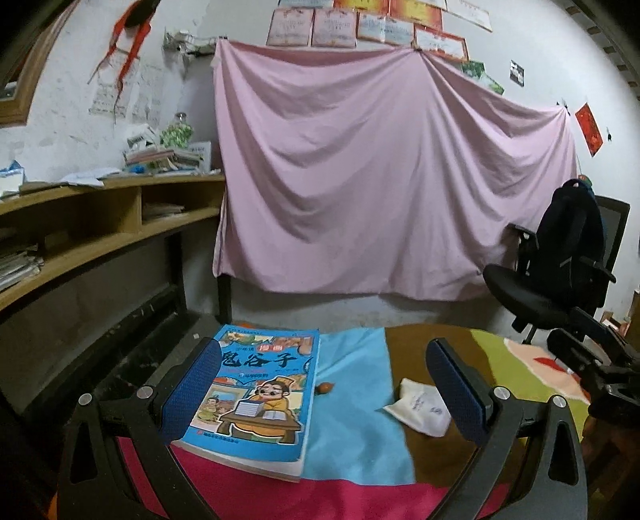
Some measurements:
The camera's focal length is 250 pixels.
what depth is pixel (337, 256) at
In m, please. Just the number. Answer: 1.011
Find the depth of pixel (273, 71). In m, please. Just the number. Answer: 0.738
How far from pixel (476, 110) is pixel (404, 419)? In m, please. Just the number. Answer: 1.197
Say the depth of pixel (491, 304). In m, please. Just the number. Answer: 1.070
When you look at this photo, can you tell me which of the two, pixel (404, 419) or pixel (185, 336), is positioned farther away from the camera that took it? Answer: pixel (185, 336)
